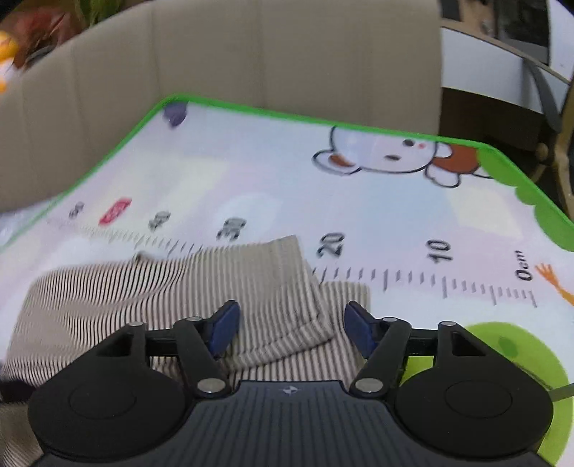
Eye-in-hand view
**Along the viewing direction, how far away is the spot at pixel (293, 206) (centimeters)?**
28.0

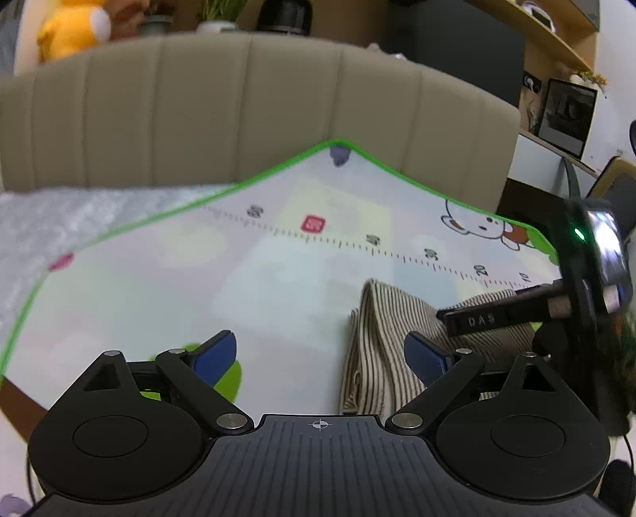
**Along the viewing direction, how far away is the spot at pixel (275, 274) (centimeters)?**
36.7

